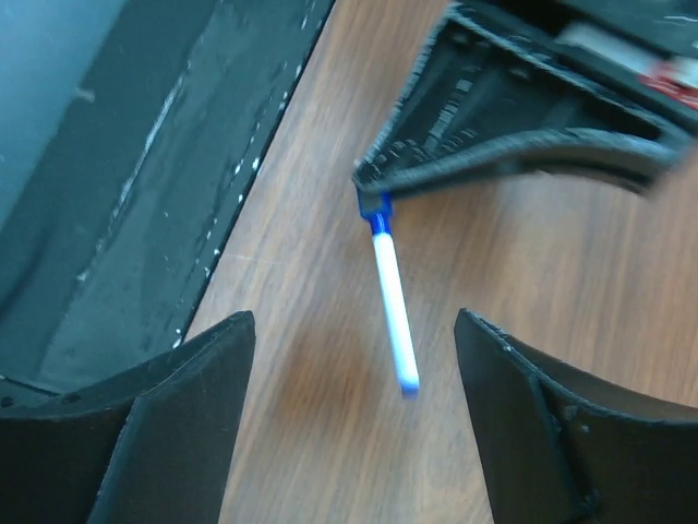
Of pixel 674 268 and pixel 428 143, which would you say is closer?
pixel 428 143

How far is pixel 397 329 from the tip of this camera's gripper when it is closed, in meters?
0.04

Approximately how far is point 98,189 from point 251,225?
87 mm

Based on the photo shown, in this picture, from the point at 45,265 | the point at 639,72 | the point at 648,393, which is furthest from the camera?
the point at 648,393

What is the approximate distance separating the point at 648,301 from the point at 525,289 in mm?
88

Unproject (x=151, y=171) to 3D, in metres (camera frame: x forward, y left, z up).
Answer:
(0.246, 0.119, 0.056)

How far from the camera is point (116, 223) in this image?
240 mm

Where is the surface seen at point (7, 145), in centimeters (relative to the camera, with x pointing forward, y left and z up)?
(23.7, 19.6, 6.9)

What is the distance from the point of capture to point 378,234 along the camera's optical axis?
197 mm

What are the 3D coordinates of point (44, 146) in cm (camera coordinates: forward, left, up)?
(23.9, 17.7, 6.9)

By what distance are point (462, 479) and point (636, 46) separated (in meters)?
0.23

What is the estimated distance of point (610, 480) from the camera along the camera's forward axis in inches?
2.38

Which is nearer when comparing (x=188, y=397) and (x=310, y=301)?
(x=188, y=397)

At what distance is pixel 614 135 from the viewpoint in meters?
0.14

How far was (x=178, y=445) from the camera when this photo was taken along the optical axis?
8.8 cm

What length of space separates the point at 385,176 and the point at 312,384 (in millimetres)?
128

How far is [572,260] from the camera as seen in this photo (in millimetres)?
278

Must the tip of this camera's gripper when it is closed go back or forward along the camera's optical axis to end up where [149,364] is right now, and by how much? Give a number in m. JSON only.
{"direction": "back", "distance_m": 0.053}

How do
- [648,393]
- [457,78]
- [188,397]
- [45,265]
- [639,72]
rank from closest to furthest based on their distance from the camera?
[188,397] < [639,72] < [457,78] < [45,265] < [648,393]

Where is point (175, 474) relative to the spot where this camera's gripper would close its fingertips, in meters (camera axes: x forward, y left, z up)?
(-0.063, 0.036, -0.024)

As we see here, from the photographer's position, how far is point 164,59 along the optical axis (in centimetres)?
25.4

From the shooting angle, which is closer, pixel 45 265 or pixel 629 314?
pixel 45 265

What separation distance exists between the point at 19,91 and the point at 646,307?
406mm

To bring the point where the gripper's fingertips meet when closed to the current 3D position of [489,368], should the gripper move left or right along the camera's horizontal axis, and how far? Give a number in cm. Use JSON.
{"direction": "right", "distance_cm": 3.6}

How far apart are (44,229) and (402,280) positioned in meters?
0.20

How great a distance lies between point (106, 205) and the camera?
0.24 metres

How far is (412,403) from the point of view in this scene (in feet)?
0.83
